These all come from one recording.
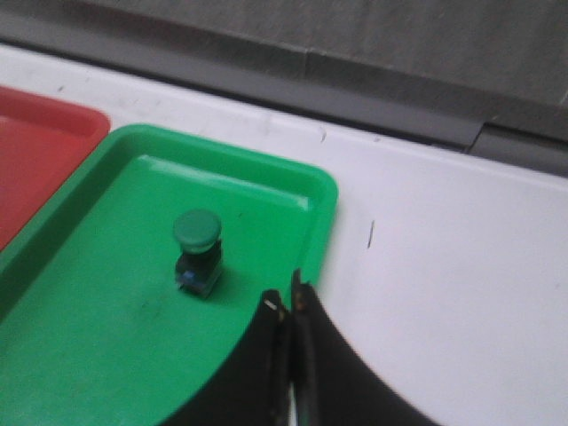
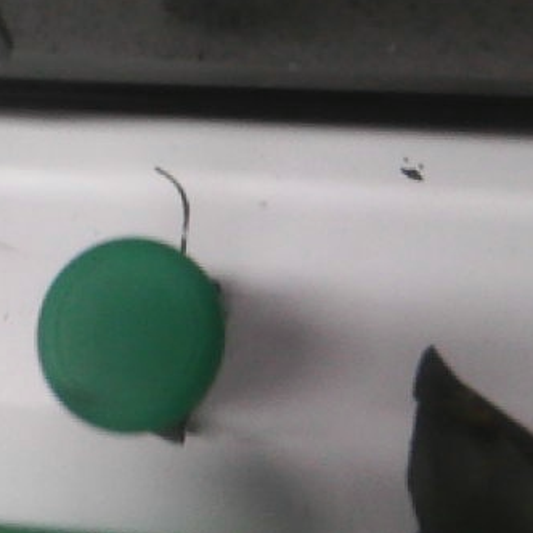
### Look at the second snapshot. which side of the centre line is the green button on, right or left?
Left.

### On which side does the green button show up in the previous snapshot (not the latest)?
Left.

